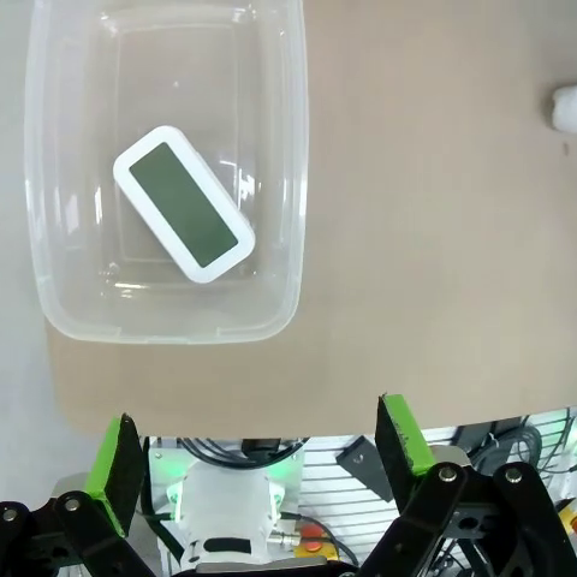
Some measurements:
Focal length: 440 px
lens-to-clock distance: 36.4 cm
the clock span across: 7.2 cm
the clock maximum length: 13.7 cm
